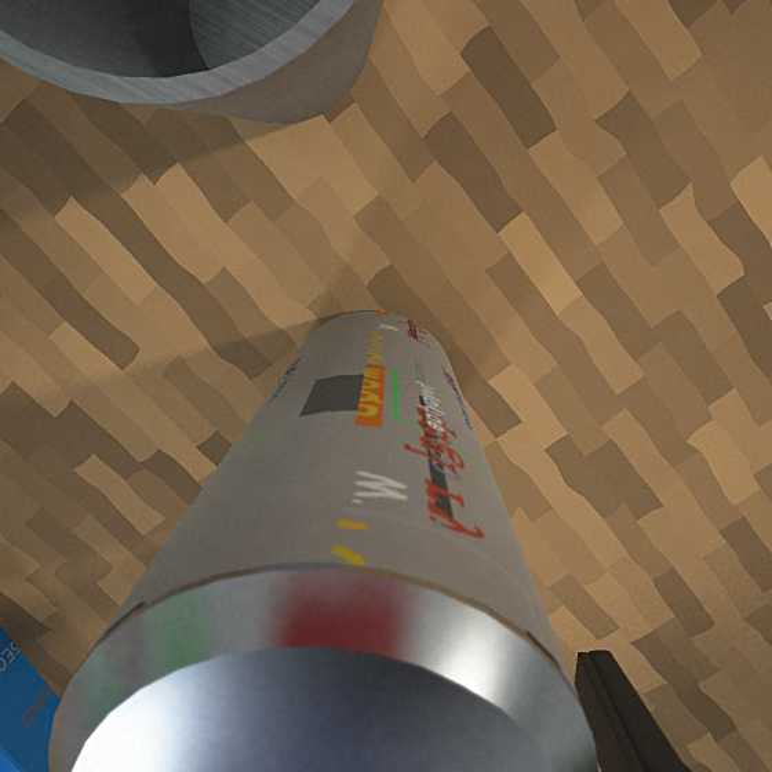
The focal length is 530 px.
- Tell me how the hand must move, in its own frame, to be at the can at pixel <335, 594>. In metres, please.
= left 0.004, up 0.046, back 0.039
- Relative to the hand, does pixel <14, 310> fall on the left or right?
= left
- In the wrist image, what vertical offset does pixel <14, 310> have from the end effector's pointing axis, in metres?
= up 0.051
- Robot self-check: advance 0.053 m in gripper direction; still short of pixel <633, 572>?
= Yep.
